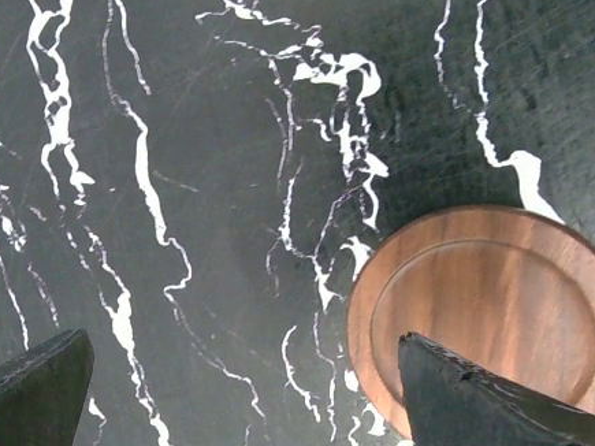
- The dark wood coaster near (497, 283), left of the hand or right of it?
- right
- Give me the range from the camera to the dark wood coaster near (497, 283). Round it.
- 17 centimeters
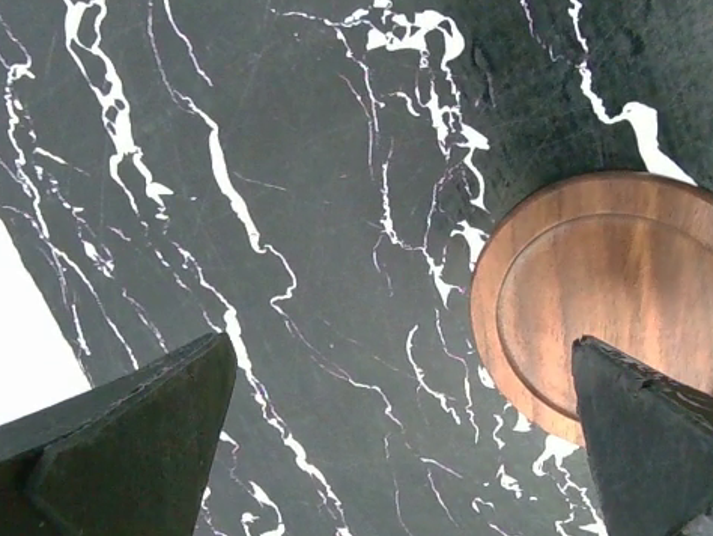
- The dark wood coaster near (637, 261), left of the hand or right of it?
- right
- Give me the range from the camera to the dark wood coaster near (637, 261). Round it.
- 16 centimeters
